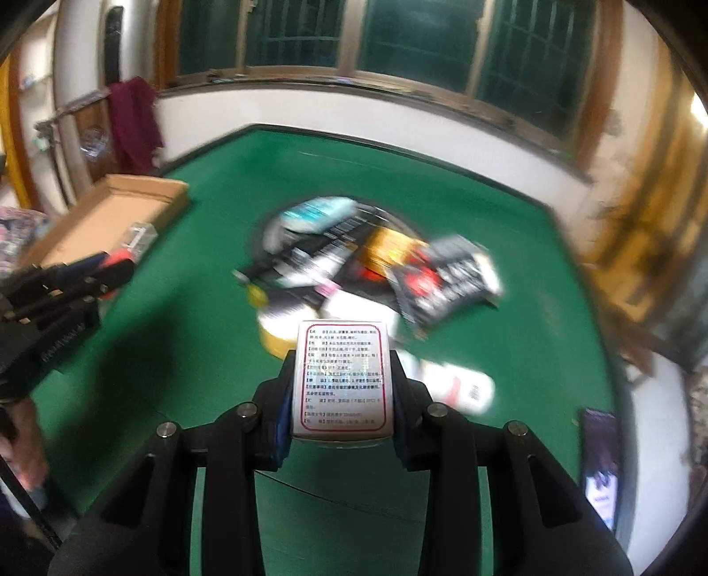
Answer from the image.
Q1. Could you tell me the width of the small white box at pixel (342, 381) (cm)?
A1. About 3.6 cm.

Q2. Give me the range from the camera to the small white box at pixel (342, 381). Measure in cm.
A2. About 9.3 cm.

